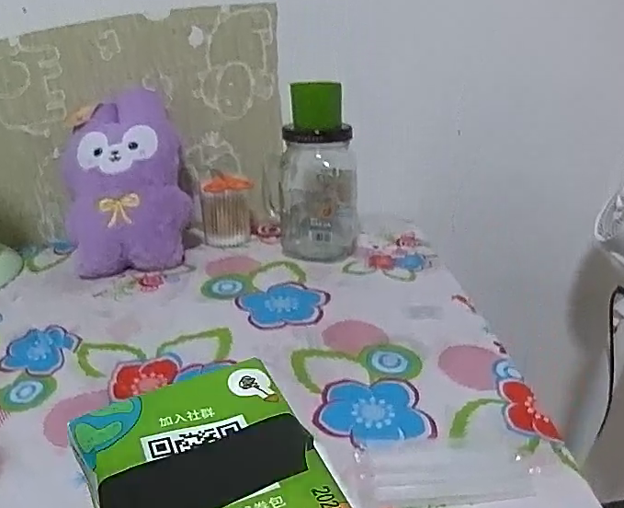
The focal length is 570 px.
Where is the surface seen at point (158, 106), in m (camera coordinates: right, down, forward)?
(-0.174, -0.181, 0.643)

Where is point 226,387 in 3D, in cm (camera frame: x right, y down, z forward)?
(-2.0, 3.1, 12.9)

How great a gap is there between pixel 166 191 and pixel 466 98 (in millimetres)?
395

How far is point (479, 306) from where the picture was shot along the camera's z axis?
0.811 m

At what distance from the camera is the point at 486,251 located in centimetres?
78.3

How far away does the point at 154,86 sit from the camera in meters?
0.658

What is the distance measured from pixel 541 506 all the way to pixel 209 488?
0.254 m

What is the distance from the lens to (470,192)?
2.456ft

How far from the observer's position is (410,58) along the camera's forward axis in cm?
67.9

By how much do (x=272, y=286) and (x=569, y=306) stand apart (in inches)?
20.78

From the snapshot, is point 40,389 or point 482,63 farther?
point 482,63

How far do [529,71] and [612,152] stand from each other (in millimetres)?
177

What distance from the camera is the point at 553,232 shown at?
0.783 metres

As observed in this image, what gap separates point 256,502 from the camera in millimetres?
100

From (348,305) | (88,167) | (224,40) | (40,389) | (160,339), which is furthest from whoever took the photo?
(224,40)

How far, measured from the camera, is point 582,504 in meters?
0.282

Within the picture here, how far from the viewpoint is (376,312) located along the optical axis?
49.6 centimetres

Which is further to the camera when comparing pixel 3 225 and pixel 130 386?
pixel 3 225

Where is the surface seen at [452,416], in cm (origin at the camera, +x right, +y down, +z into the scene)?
(9.6, 10.4, 36.0)

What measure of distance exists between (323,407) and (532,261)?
0.543m

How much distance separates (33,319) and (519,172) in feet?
2.066

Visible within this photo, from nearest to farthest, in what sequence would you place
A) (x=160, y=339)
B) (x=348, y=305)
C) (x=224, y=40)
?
1. (x=160, y=339)
2. (x=348, y=305)
3. (x=224, y=40)

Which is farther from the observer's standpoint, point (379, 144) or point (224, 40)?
point (379, 144)
